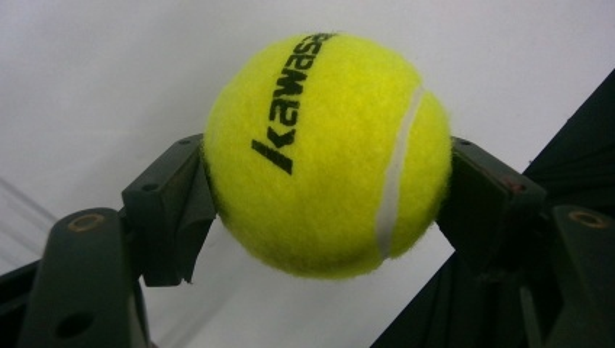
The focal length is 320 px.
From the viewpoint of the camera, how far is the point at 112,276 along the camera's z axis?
5.7 centimetres

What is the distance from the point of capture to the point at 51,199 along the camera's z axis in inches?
5.75

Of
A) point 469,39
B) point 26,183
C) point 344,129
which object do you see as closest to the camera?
point 344,129

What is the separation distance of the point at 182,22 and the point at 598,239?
16.9 centimetres

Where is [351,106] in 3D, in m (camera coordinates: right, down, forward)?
(0.010, -0.015, 0.071)

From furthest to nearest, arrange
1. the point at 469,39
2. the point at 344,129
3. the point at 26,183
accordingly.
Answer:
the point at 469,39 → the point at 26,183 → the point at 344,129

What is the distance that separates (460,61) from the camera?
18.1 centimetres

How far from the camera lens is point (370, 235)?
0.07 meters

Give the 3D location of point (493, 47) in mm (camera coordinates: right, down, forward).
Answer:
(111, -75, 184)

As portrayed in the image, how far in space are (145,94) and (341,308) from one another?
155 millimetres

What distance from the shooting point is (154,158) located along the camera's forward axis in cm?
15.3

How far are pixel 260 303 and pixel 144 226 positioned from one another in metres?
0.12

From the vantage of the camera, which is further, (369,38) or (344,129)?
(369,38)

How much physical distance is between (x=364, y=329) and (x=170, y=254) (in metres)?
0.15

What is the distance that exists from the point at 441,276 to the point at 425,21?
7.45 inches

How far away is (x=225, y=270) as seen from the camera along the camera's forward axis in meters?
0.17

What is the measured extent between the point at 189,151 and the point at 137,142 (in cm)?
7.4

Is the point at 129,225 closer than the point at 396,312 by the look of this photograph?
Yes

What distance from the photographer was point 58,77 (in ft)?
0.46

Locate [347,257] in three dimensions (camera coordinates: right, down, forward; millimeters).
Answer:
(10, 21, 77)

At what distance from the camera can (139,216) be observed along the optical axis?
0.07 meters

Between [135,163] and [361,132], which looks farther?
[135,163]

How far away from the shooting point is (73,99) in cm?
14.3
